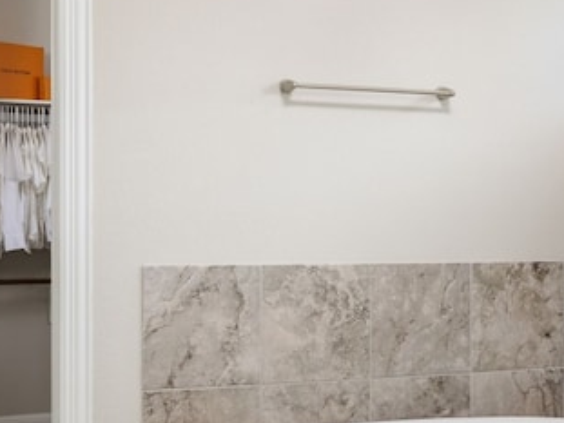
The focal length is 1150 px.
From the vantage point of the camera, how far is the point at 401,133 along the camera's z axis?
150 inches

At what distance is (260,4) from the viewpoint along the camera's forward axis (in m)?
3.64

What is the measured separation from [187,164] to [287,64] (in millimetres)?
457

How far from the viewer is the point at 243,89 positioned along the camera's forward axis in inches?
142

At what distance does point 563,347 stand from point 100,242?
1645mm

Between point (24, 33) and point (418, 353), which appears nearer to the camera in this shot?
point (418, 353)

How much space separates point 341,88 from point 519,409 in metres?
1.25

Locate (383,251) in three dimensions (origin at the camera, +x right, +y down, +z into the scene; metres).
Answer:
(0.33, 0.13, 3.76)

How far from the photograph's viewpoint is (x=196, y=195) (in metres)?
3.55

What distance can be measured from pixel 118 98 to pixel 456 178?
117cm

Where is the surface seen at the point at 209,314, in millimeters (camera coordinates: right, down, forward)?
(-218, 314, 3520)

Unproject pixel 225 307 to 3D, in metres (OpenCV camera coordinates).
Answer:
(-0.17, 0.29, 3.54)

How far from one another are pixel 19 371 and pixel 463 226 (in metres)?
3.60

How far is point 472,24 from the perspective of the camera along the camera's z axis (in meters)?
3.91

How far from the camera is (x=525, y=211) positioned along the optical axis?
13.0 ft

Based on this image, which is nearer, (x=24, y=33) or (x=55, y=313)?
(x=55, y=313)

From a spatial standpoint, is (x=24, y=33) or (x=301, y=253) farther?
(x=24, y=33)

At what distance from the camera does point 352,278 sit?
370cm

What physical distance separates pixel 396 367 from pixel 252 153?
835 mm

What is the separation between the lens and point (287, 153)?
3657 mm

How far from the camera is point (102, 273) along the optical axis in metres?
3.44
